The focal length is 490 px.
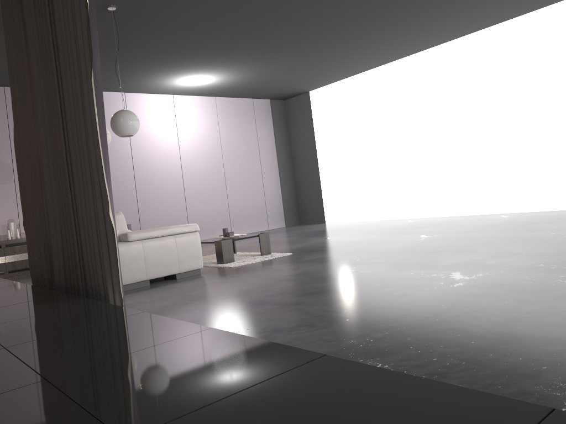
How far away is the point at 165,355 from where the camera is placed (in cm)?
133

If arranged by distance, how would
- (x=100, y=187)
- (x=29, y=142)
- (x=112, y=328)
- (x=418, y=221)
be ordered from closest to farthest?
1. (x=112, y=328)
2. (x=100, y=187)
3. (x=29, y=142)
4. (x=418, y=221)

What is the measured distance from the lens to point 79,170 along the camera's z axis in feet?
9.31

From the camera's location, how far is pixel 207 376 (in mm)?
1122

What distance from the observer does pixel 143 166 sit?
927 centimetres

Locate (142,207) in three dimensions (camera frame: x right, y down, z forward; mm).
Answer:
(-2625, 365, 9172)

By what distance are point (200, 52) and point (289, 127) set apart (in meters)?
4.61

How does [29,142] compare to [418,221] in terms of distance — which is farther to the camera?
[418,221]

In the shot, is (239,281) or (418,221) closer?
(239,281)

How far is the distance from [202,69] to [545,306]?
6942 mm

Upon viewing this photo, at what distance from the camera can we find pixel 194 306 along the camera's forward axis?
137 inches

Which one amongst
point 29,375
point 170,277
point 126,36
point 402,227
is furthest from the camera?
point 402,227

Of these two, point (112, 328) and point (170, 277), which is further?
point (170, 277)

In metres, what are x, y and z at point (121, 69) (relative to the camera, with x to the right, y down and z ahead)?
(-2.54, -1.86, 7.69)

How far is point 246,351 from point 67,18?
2.39 metres

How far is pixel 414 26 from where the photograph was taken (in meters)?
7.34

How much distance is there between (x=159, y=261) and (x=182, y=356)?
3609mm

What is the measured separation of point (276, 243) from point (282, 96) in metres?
4.83

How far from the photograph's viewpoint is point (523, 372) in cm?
166

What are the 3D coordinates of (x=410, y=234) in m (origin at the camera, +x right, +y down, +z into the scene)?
(1.69, 0.62, 6.47)

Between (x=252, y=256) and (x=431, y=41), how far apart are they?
16.2 ft

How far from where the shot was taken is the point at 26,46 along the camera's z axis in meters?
3.56

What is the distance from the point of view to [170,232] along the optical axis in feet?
16.0
